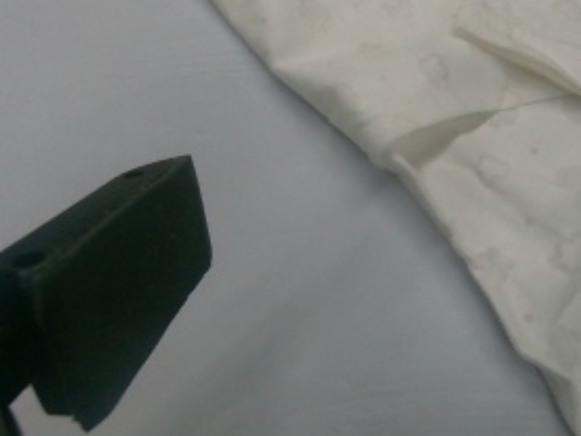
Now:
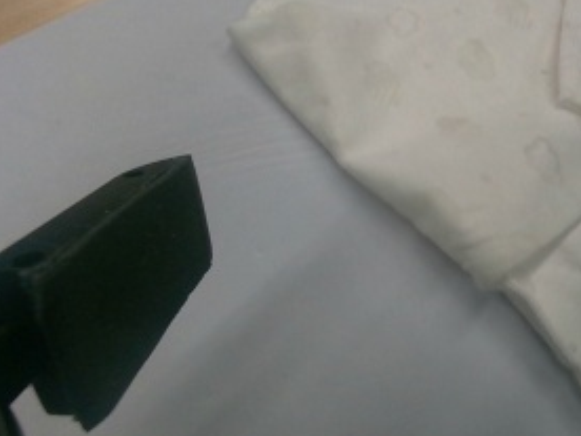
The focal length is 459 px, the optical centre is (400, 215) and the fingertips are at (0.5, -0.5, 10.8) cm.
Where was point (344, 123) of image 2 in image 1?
[277, 37]
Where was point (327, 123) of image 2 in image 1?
[263, 37]
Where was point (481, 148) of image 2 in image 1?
[384, 59]
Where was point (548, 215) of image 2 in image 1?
[430, 107]
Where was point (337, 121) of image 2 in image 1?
[272, 35]
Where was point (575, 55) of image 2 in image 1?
out of view
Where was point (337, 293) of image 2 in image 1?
[259, 169]
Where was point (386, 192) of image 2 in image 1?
[305, 91]
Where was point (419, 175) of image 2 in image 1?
[331, 75]
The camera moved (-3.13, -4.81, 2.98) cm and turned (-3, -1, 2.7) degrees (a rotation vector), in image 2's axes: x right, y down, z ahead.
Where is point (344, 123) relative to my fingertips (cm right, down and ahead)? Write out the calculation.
Same point in image 1: (277, 37)
Lens distortion: small
With the camera's turn undone = (277, 37) rotated by (3, 1, -2.7) degrees = (274, 16)
Disparity in y = 16 − 123 = -107 px
Pixels from centre = 16 − 215 = -199 px
Depth = (focal length × move down − pixels from centre × move ahead) ÷ disparity = (459 × (-4.81) − (-199) × 2.98) ÷ (-107) = (-2207.79 − (-593.02)) ÷ (-107) = -1614.77 ÷ (-107) = 15.1 cm
Right of the camera = (x − centre x) × depth ÷ focal length = (344 − 400) × 15.1 ÷ 459 = -1.8 cm
Down from the camera = (y − centre y) × depth ÷ focal length = (123 − 215) × 15.1 ÷ 459 = -3.0 cm
From the fingertips = (right, down, depth) − fingertips = (-1.8, -3.0, 15.1) − (0.5, -0.5, 10.8) = (-2.3, -2.5, 4.3) cm
Between the fingers? no
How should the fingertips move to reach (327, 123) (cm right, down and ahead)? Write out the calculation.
Same point in image 1: (263, 37)
Lens distortion: small
With the camera's turn undone = (263, 37) rotated by (3, 1, -2.7) degrees = (260, 16)
Disparity in y = 16 − 123 = -107 px
Pixels from centre = 16 − 215 = -199 px
Depth = (focal length × move down − pixels from centre × move ahead) ÷ disparity = (459 × (-4.81) − (-199) × 2.98) ÷ (-107) = (-2207.79 − (-593.02)) ÷ (-107) = -1614.77 ÷ (-107) = 15.1 cm
Right of the camera = (x − centre x) × depth ÷ focal length = (327 − 400) × 15.1 ÷ 459 = -2.4 cm
Down from the camera = (y − centre y) × depth ÷ focal length = (123 − 215) × 15.1 ÷ 459 = -3.0 cm
From the fingertips = (right, down, depth) − fingertips = (-2.4, -3.0, 15.1) − (0.5, -0.5, 10.8) = (-2.9, -2.5, 4.3) cm
Between the fingers? no
